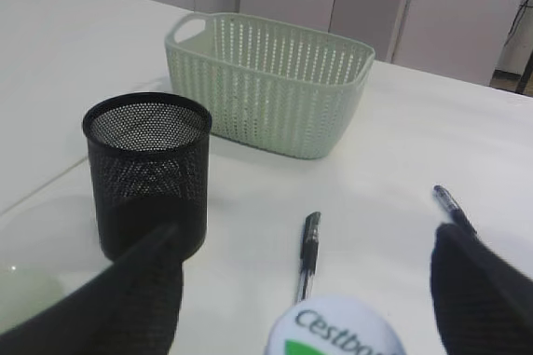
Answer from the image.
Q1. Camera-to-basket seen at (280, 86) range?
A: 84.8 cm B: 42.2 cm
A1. B

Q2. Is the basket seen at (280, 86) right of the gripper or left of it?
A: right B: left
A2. B

